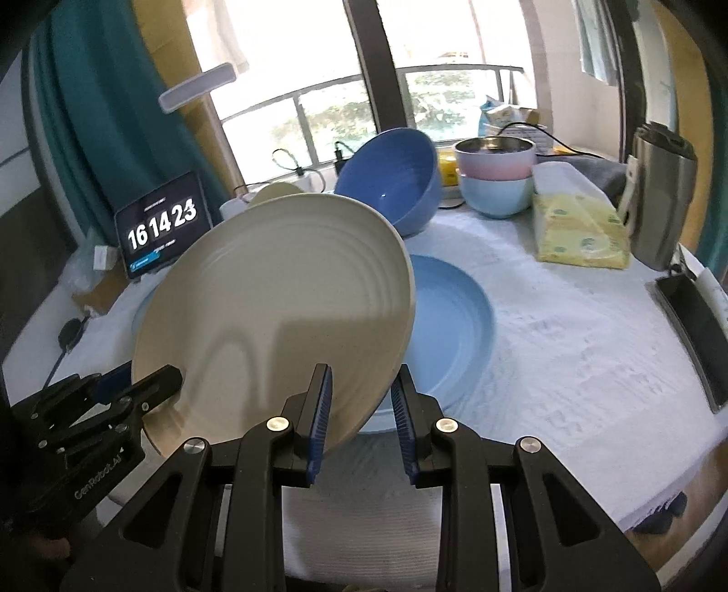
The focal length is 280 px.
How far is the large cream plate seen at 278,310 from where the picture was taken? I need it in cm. approx. 18.1 cm
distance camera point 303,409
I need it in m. approx. 0.089 m
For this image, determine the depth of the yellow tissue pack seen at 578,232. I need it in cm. approx. 22.8 cm
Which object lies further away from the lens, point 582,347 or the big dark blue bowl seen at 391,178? the big dark blue bowl seen at 391,178
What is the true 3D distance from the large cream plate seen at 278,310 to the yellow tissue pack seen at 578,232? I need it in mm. approx. 304 mm
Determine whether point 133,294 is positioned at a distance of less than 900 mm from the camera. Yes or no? yes
